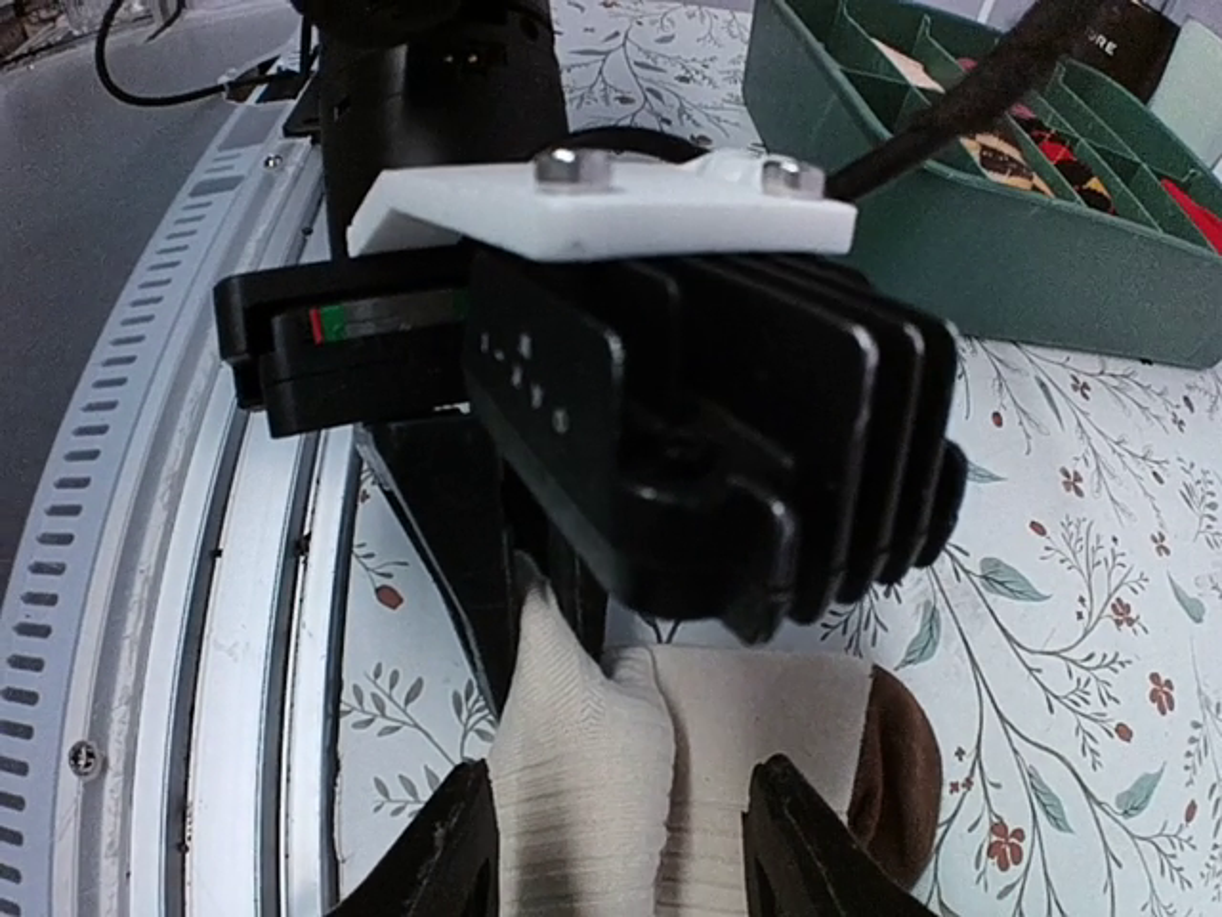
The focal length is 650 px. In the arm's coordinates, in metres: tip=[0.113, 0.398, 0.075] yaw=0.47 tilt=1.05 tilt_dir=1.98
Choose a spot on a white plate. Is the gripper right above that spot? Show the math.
White plate: pixel (650, 207)
Where the gripper would land: (609, 798)
Error right in the image ≈ -0.005 m (as if seen from straight overhead; perspective puts the point's pixel right of the landing spot)
Error up in the image ≈ 0.034 m
Image right, in the arm's axes = (cos(yaw), sin(yaw)) = (cos(0.47), sin(0.47)) = (0.892, 0.453)
Image up, in the arm's axes = (-sin(yaw), cos(yaw)) = (-0.453, 0.892)
Move = error right × image right + error up × image up = -0.005 × (0.892, 0.453) + 0.034 × (-0.453, 0.892) = (-0.020, 0.028) m
Target = tip + move = (0.113, 0.398) + (-0.020, 0.028) = (0.093, 0.426) m
Distance to move = √((-0.020)² + 0.028²) = 0.034 m
Lined up (within 0.02 m)? 0.034 ≥ 0.02, so no
